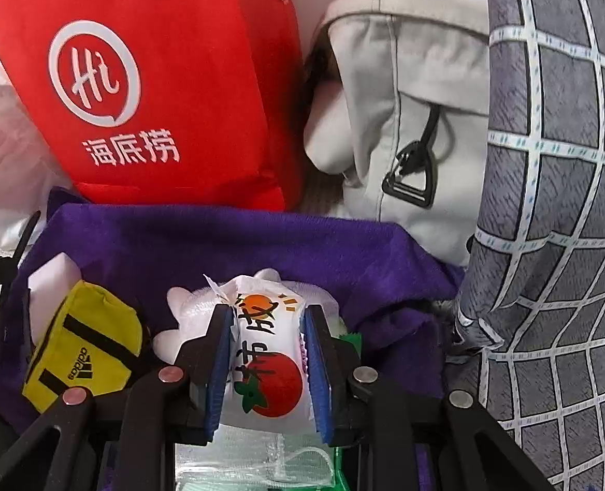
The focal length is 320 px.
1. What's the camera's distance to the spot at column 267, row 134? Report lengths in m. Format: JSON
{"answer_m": 0.189}
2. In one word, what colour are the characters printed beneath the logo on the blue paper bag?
White, although the bag is red.
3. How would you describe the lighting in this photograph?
The scene is lit fairly evenly, without any harsh shadows.
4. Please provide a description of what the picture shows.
A black two-fingered gripper holds a white packet printed with orange-red fruit above an open purple bag containing various items, with a red paper bag, a pale grey bag and grey checked fabric around it.
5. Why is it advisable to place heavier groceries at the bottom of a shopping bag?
Doing so prevents the heavier items from crushing more delicate ones.
